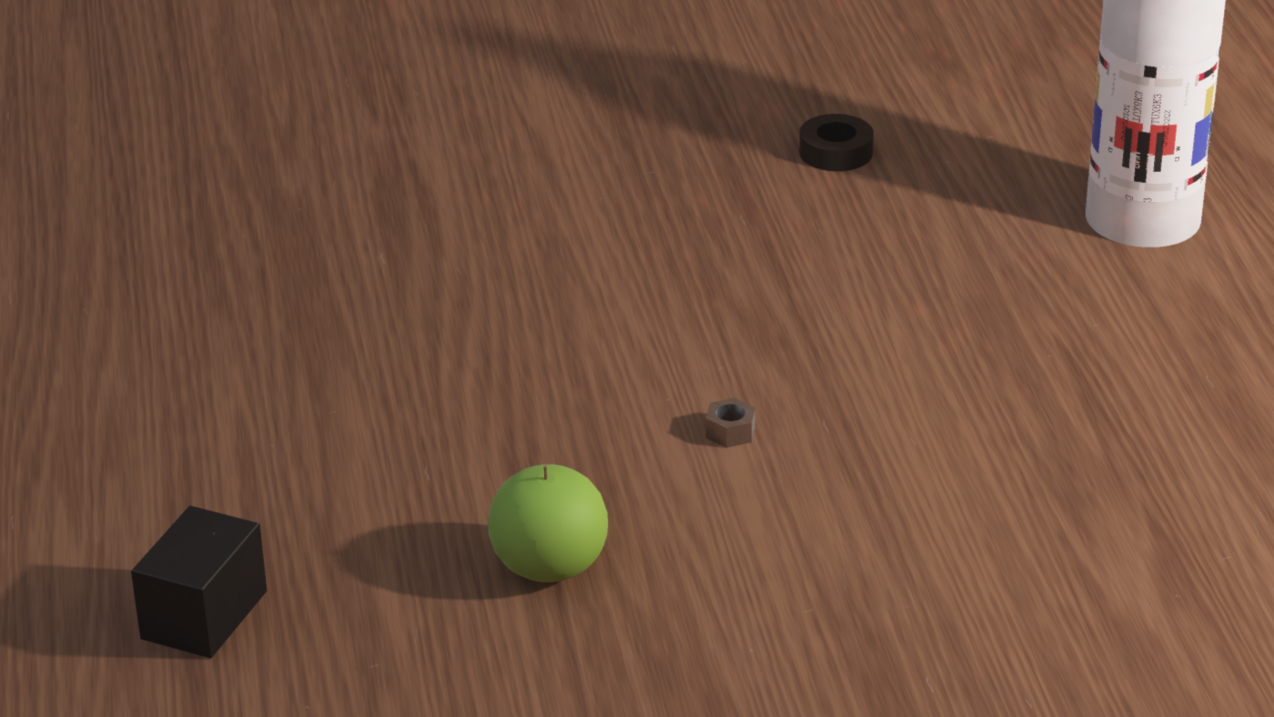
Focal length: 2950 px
Question: Check which of pixel (x=1166, y=173) and the box @ (x=199, y=581) is farther from the camera.
Answer: Pixel (x=1166, y=173).

Question: How far is the nut @ (x=730, y=422) from me, looking through this camera?
Answer: About 2.03 m.

Question: What is the depth value of pixel (x=57, y=530)?
Answer: Roughly 1.97 m.

Question: What is the distance between the camera and pixel (x=196, y=260)?
Answer: Maybe 2.24 m.

Question: Please identify which of pixel (x=1076, y=31) and pixel (x=106, y=341) is nearest the camera.
Answer: That would be pixel (x=106, y=341).

Question: For this image, determine the depth of pixel (x=456, y=409).
Answer: Approximately 2.08 m.

Question: What's the camera's distance to pixel (x=1224, y=382)?
Answer: It's roughly 2.09 m from the lens.

Question: The box @ (x=199, y=581) from the nut @ (x=730, y=422), distance?
Answer: It comes to 0.40 m.

